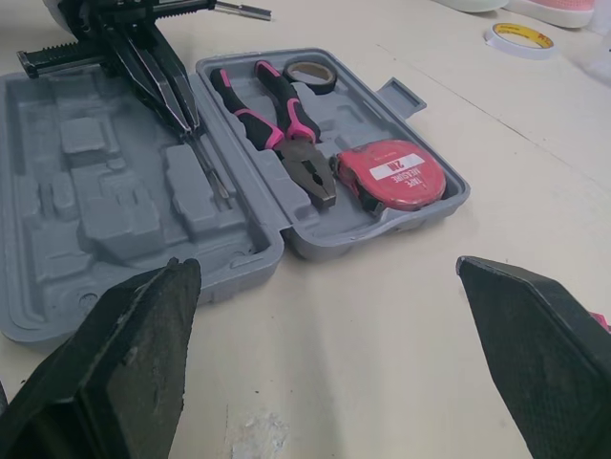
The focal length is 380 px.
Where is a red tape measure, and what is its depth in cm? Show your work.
Pixel: (393, 174)
Opposite edges: (339, 178), (444, 173)
Span in the image = √((444 − 339)² + (178 − 173)²) = 105 px
Physical span ≈ 6.8 cm
Depth = focal length × physical span / span in the image = 380 × 6.8 / 105 = 24.6 cm
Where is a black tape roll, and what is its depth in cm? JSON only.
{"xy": [319, 76], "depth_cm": 32.6}
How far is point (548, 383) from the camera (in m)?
0.065
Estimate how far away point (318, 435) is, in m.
0.157
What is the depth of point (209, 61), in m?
0.297
